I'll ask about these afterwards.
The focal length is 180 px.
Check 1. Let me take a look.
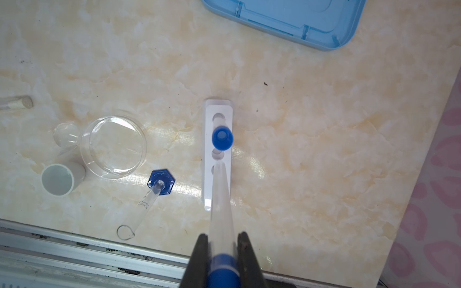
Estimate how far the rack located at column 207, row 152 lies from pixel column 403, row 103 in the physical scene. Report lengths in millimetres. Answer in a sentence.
I get 338 mm.

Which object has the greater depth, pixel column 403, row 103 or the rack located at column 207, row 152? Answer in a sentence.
Pixel column 403, row 103 is further away.

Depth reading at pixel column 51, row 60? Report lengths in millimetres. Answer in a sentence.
I'd estimate 248 mm.

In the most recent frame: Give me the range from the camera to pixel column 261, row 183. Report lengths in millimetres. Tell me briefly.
313 mm from the camera.

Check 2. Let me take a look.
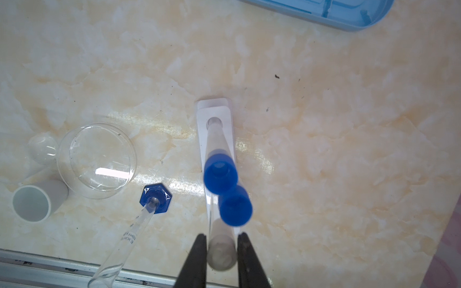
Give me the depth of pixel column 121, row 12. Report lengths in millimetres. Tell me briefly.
Somewhere near 205 mm.

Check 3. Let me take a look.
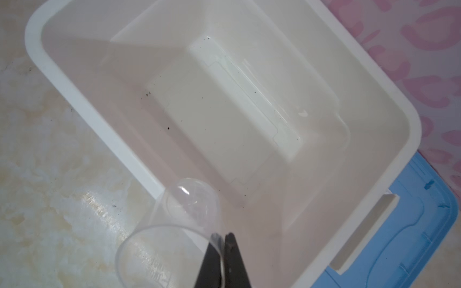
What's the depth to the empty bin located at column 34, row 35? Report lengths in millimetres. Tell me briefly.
Depth: 143 mm.

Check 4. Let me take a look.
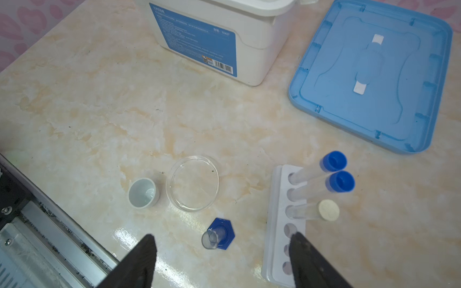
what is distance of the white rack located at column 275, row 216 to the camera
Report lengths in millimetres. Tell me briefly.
About 256 mm.

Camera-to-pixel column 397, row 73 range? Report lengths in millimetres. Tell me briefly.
Estimated at 379 mm.

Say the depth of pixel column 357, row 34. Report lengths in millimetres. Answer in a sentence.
It's roughly 421 mm from the lens.

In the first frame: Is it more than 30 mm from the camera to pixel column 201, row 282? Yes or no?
Yes.

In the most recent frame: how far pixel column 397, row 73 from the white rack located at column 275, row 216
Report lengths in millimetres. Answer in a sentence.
My estimate is 374 mm.

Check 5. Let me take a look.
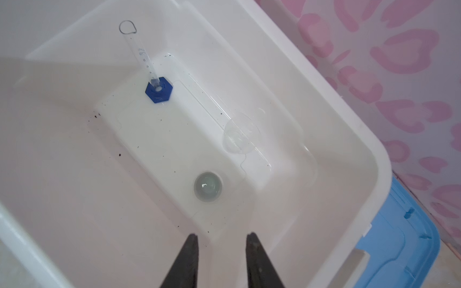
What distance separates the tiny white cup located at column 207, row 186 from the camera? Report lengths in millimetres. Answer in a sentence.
It's about 293 mm away.

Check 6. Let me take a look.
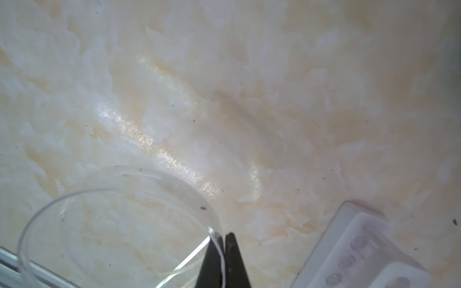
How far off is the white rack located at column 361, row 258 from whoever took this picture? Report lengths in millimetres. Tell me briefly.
About 158 mm from the camera.

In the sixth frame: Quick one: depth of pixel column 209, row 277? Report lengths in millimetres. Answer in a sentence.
I'd estimate 66 mm.

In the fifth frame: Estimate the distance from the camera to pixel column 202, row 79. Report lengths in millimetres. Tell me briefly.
298 mm.

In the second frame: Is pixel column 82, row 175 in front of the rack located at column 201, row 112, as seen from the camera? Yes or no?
No.

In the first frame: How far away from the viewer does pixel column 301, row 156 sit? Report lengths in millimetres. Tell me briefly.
Roughly 314 mm from the viewpoint.

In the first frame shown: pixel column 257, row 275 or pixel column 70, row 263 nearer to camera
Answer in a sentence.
Pixel column 257, row 275 is in front.

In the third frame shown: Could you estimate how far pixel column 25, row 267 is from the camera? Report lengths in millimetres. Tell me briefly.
Roughly 274 mm from the viewpoint.

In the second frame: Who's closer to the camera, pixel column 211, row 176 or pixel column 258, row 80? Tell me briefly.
Looks like pixel column 211, row 176.

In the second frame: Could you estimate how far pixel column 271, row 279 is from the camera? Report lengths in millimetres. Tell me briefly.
Estimated at 290 mm.

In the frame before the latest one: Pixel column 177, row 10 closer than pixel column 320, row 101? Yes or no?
No.

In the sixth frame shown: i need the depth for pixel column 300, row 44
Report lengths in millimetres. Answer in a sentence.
I'd say 133 mm.

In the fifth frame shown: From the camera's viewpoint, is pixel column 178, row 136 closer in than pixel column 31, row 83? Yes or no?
No.

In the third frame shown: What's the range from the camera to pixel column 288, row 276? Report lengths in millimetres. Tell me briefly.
170 mm or so.

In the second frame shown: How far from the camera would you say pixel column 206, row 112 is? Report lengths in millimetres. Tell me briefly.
Estimated at 187 mm.

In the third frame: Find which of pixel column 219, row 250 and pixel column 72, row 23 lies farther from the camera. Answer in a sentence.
Pixel column 72, row 23 is the farther one.

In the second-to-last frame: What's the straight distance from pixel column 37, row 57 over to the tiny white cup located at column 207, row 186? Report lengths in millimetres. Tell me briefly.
Roughly 247 mm.

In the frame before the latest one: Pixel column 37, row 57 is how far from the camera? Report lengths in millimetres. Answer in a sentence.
It's roughly 169 mm from the lens.

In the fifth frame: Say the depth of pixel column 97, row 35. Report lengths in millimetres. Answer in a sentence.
The camera is 200 mm from pixel column 97, row 35.

